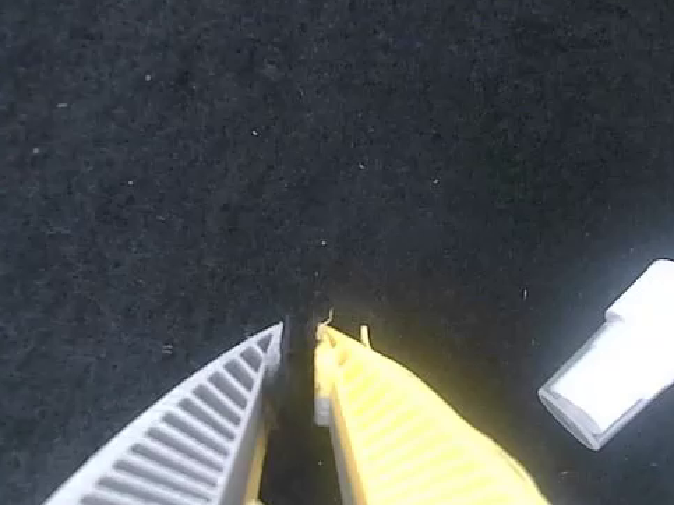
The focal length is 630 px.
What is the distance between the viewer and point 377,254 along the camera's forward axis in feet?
0.449

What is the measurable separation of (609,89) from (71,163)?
120 mm

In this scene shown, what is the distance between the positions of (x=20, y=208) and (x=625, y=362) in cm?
12.8

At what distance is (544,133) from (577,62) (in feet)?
0.063

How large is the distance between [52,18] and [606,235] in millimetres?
128

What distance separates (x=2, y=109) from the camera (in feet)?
0.421

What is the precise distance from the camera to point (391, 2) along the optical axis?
14.1 centimetres

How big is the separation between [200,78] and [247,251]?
0.123 feet

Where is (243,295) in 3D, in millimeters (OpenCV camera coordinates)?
(-19, 9, 133)

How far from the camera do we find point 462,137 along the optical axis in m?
0.142

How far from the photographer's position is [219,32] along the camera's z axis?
0.135m

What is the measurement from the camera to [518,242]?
5.61 inches

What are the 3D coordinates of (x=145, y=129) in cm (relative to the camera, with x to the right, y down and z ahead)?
(-3.9, -2.5, 13.2)

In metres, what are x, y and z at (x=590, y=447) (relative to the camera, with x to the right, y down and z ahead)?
(0.057, 0.044, 0.141)

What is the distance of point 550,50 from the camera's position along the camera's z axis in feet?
0.481

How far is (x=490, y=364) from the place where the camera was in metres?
0.140

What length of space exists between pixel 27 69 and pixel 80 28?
13 mm

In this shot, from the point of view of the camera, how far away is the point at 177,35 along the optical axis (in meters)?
0.133
